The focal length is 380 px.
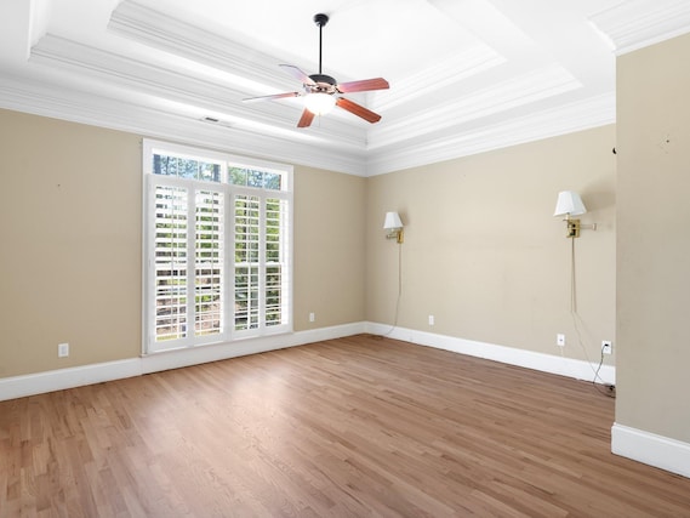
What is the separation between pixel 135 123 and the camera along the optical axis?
3.97 metres

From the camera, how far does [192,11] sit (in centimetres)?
297

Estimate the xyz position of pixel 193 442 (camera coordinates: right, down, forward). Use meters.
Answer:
(-1.03, 1.25, 2.57)

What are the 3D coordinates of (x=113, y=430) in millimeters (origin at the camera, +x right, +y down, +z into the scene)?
(-1679, 1241, 2745)

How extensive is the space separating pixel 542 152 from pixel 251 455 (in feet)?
13.4

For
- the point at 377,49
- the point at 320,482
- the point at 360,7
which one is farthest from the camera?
the point at 377,49

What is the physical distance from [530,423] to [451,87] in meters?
3.28

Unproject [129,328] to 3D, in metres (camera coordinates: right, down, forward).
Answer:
(-2.26, 0.73, 3.97)

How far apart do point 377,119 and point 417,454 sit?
2593 millimetres

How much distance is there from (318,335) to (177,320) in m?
2.05

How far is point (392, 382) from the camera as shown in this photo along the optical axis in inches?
148

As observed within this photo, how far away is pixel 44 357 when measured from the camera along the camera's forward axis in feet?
11.5

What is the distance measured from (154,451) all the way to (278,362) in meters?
2.12

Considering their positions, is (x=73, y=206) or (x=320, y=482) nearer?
(x=320, y=482)

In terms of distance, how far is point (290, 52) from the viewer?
3.61 metres

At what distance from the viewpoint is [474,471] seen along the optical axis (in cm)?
220

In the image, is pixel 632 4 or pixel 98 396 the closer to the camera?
pixel 632 4

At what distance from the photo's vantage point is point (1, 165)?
131 inches

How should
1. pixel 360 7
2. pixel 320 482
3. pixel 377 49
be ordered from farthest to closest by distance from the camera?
pixel 377 49
pixel 360 7
pixel 320 482

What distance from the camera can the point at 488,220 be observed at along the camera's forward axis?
4.63m

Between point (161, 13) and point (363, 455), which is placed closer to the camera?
point (363, 455)

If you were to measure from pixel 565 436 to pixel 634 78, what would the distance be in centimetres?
243

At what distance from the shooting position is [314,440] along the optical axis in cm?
257
